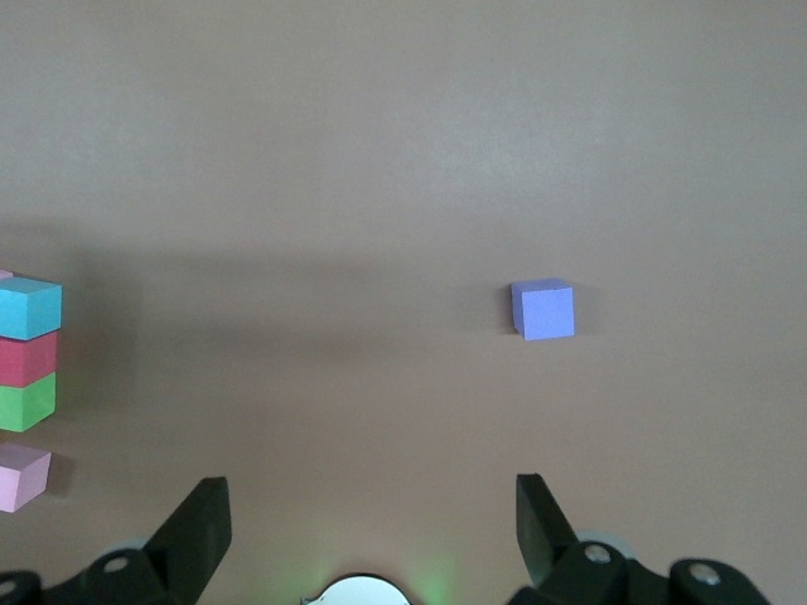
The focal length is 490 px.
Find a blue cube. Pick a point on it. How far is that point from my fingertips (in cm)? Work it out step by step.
Where the fingertips would meet: pixel (374, 482), depth ~ 16.4 cm
Blue cube: pixel (542, 301), depth ~ 57.1 cm
Forward = object depth - fingertip depth = 57.1 - 16.4 = 40.7 cm
Right of the fingertips ~ 17.0 cm
Down from the fingertips ~ -6.3 cm
Distance = sqrt(forward**2 + right**2 + down**2) = sqrt(40.7**2 + 17.0**2 + (-6.3)**2) = 44.6 cm
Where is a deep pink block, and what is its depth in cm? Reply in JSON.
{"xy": [27, 359], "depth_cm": 59.9}
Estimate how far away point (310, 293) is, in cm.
63.3
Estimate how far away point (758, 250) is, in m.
0.61
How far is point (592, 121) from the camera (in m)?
0.58
